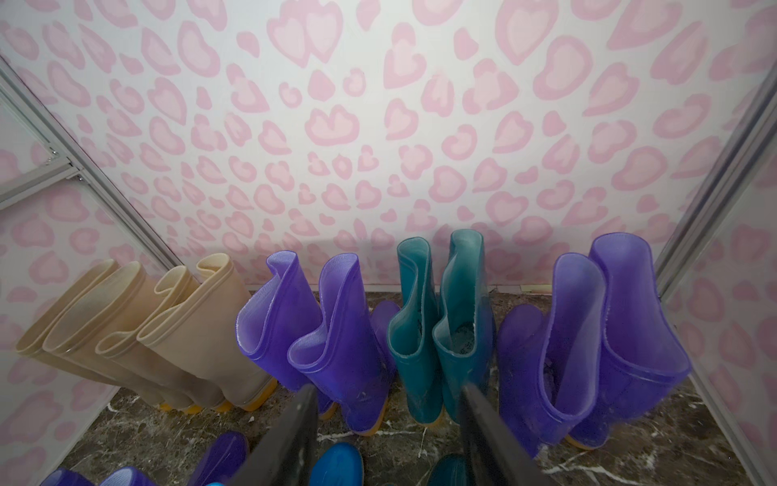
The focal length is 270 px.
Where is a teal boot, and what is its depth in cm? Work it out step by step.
Location: (411, 336)
Endpoints: (387, 332), (431, 330)
Apparent span = sqrt((431 - 387)^2 + (332 - 330)^2) = 44 px
Actual span ≈ 4.6 cm
Distance from the camera = focal length * actual span / apparent span = 270 * 4.6 / 44 = 28.2 cm
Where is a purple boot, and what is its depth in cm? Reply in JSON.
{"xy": [279, 316], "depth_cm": 34.8}
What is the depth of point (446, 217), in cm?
55.6
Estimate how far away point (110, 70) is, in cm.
48.5
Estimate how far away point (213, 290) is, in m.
0.398
